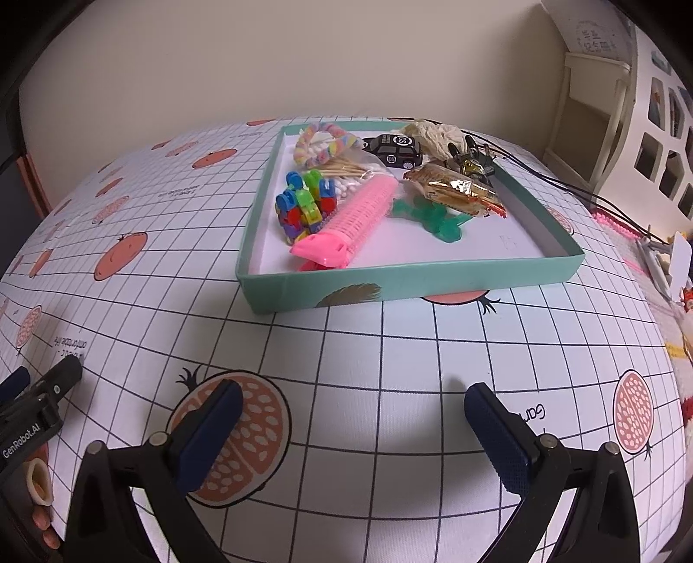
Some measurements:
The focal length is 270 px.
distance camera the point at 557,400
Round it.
That's 4 in.
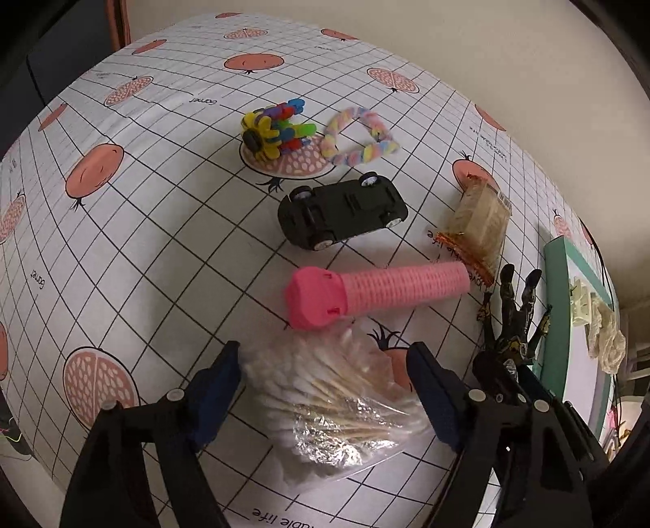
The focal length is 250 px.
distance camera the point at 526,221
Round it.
That's 8 in.
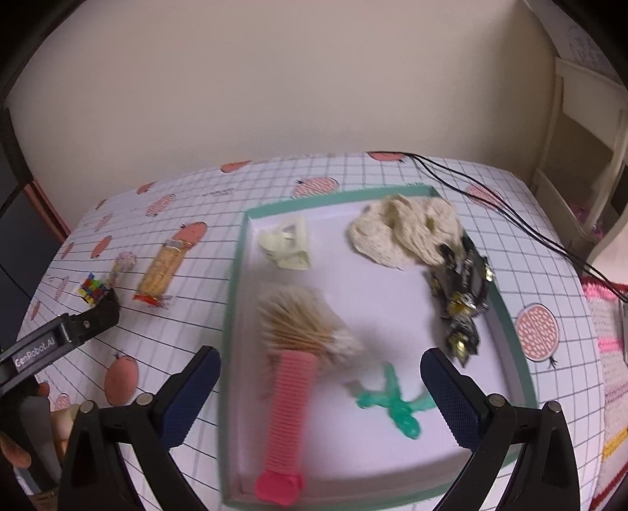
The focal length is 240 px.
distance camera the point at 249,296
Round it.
That's 9 in.
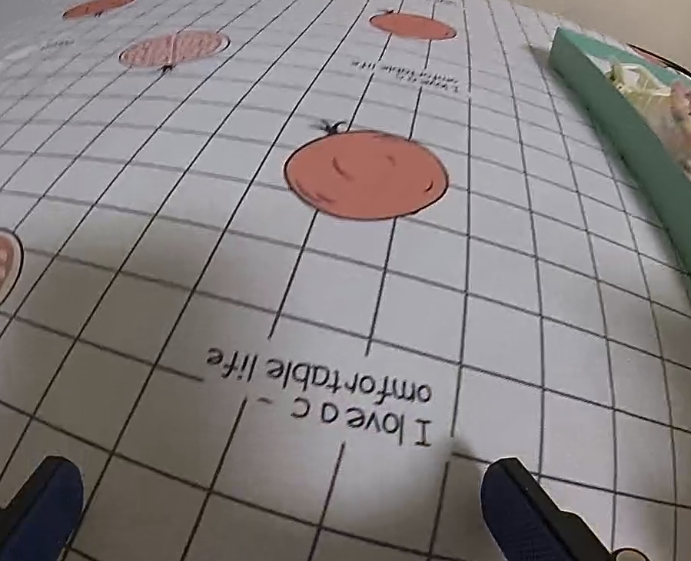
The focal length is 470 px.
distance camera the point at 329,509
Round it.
That's 4 in.
